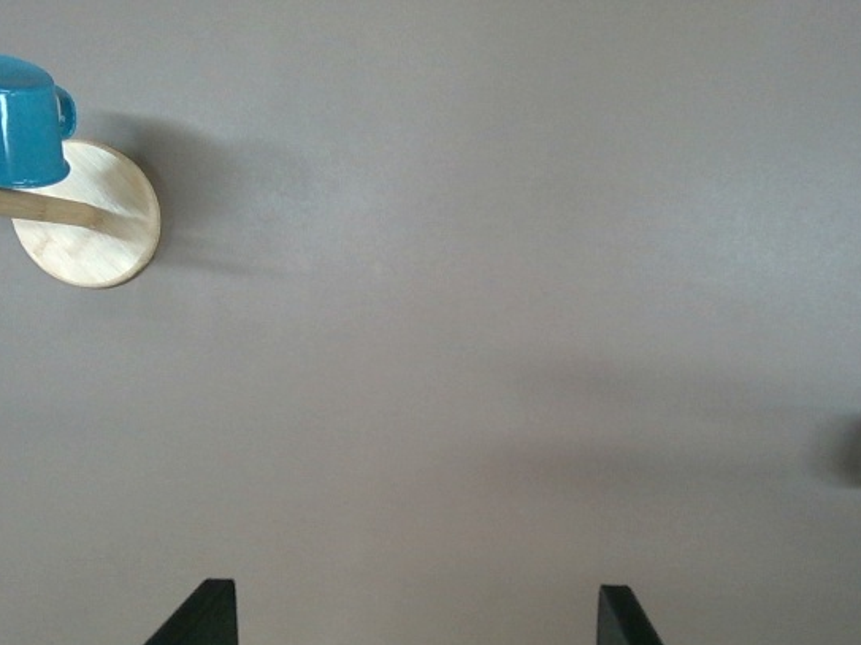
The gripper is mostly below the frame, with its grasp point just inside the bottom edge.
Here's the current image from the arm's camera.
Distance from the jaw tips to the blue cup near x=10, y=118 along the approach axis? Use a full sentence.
In the pointing direction, the distance still to close between the jaws and the blue cup near x=10, y=118 is 264 mm.
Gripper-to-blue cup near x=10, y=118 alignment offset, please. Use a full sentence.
The planar move that aligns the end effector with the blue cup near x=10, y=118 is 290 mm left and 220 mm up.
